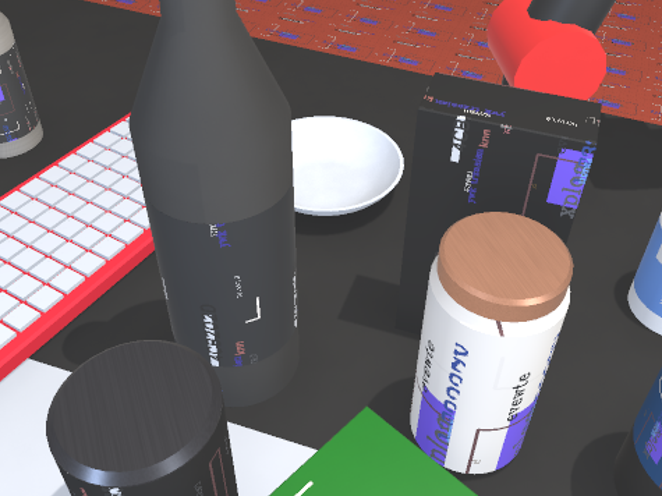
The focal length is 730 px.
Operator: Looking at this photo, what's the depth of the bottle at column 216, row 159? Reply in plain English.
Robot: The distance from the camera to the bottle at column 216, row 159 is 31.9 centimetres.
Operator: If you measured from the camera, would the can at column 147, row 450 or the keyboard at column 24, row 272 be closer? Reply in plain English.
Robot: Out of the can at column 147, row 450 and the keyboard at column 24, row 272, closest to the camera is the can.
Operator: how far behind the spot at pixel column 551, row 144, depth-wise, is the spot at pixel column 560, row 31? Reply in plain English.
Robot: Along the viewing axis, the spot at pixel column 560, row 31 lies beyond the spot at pixel column 551, row 144 by 12.3 centimetres.
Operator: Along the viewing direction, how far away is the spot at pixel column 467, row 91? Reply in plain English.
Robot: The camera is separated from the spot at pixel column 467, row 91 by 38.3 centimetres.
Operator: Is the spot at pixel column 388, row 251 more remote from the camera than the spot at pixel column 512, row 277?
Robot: yes
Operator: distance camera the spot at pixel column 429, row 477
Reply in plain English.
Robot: Along the camera's viewing axis, the spot at pixel column 429, row 477 is 33.1 centimetres out.
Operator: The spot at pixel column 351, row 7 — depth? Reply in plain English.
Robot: The depth of the spot at pixel column 351, row 7 is 255.7 centimetres.
